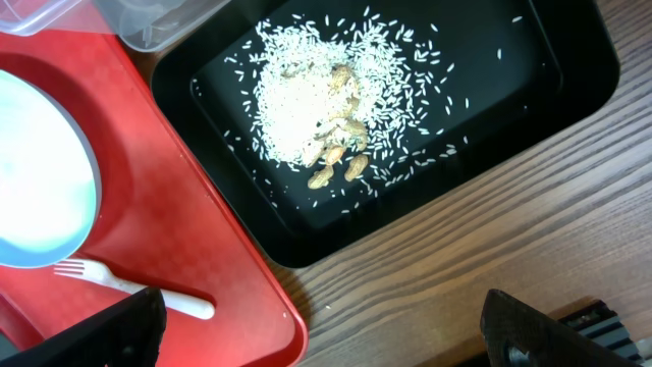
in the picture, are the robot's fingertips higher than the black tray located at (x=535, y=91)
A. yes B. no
B

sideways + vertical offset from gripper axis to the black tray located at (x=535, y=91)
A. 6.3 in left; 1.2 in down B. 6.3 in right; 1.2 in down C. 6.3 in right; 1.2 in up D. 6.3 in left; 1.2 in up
C

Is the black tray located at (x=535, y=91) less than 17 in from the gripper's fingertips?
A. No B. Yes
B

